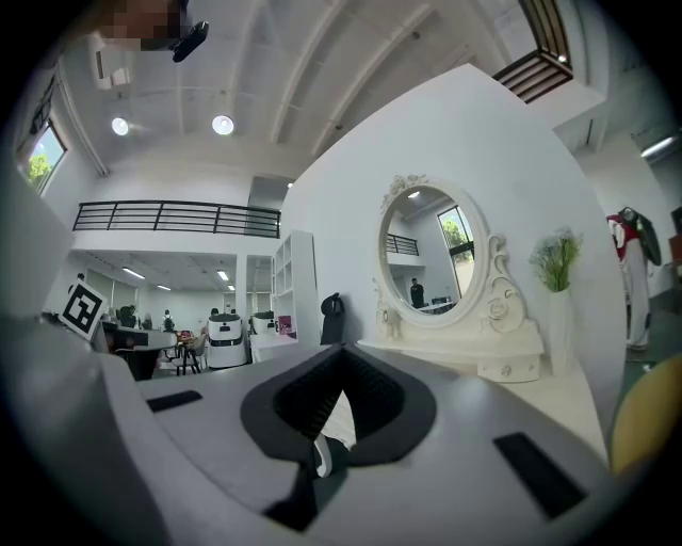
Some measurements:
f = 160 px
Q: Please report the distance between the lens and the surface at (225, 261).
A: 379.2 centimeters.
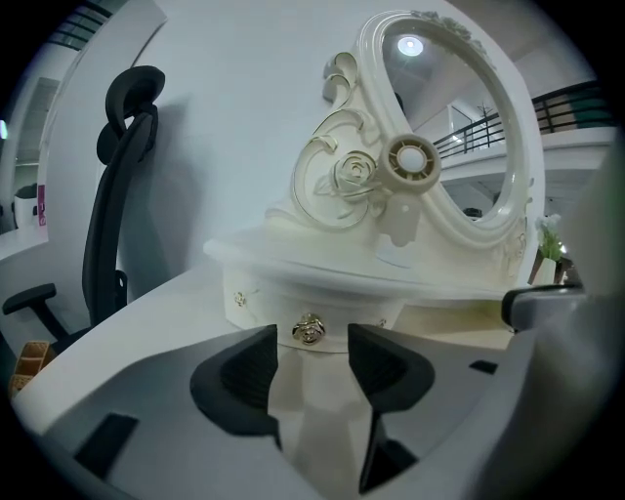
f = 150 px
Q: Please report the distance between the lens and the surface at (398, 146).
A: 13.5 centimeters.
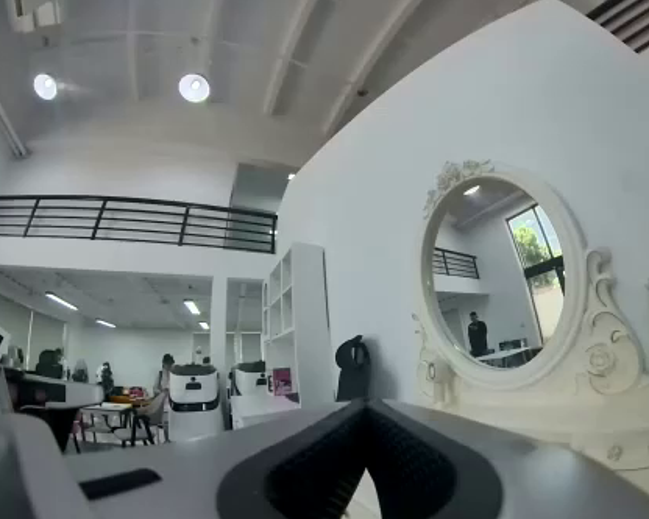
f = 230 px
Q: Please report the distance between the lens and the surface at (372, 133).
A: 137.1 centimeters.
